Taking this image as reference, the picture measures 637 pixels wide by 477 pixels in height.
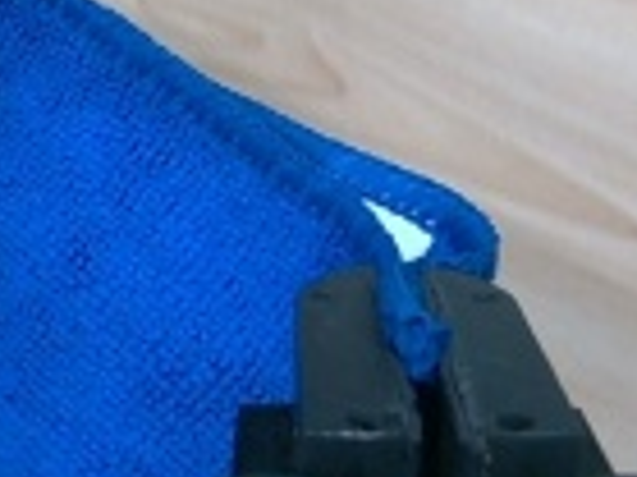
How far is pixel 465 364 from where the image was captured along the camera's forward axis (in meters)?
0.085

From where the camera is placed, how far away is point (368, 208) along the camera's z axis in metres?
0.112

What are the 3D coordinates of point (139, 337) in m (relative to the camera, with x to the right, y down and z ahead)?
(-0.022, 0.012, 0.123)

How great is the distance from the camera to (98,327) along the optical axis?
0.128 meters

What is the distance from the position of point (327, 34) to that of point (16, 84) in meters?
0.105

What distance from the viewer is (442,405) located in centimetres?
8.5

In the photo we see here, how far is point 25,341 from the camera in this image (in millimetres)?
136

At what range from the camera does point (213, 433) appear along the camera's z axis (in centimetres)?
11.8

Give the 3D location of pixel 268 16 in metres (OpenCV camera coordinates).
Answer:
(-0.012, -0.052, 0.238)

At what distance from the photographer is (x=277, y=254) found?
116 millimetres

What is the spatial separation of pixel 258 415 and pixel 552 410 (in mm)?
26

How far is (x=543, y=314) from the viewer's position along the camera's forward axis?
0.183 m

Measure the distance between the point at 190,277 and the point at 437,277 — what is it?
32 mm

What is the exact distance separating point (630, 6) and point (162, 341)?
155 mm

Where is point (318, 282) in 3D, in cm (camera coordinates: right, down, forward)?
(0.0, 0.5, 10.5)

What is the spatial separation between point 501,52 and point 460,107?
0.75 inches

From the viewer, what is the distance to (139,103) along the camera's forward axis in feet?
0.427
